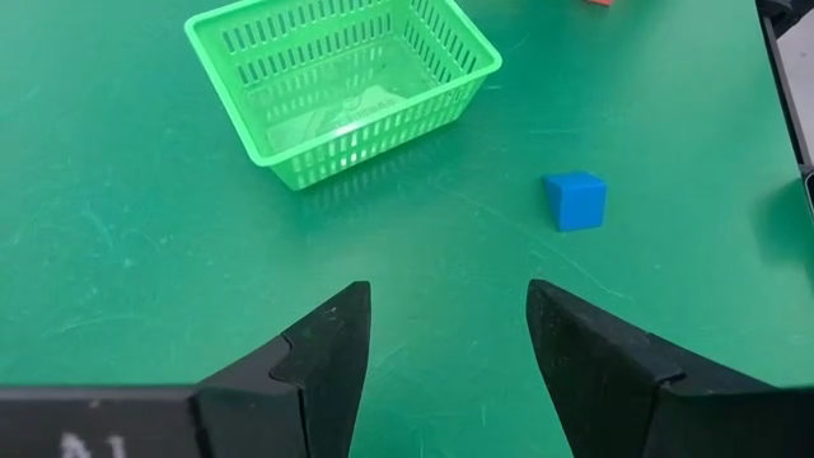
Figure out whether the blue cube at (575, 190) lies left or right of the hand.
right
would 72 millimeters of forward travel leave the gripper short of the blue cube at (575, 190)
Yes
